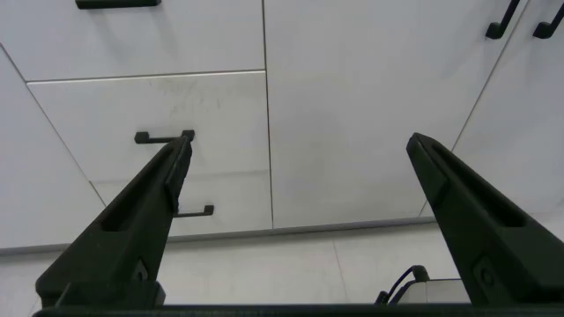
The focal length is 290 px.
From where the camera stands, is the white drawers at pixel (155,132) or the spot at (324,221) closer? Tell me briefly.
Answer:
The white drawers at pixel (155,132) is closer.
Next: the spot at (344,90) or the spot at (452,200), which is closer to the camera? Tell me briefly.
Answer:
The spot at (452,200) is closer to the camera.
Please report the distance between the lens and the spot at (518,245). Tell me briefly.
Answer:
7.4 cm.
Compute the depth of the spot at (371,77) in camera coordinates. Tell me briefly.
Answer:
Estimated at 48.8 cm.
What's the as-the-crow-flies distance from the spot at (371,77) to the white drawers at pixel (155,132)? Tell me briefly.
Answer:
Best guess: 39.1 cm.
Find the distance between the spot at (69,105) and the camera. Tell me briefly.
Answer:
I'd estimate 48.1 cm.
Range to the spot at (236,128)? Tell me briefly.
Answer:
It's 53.0 cm away.
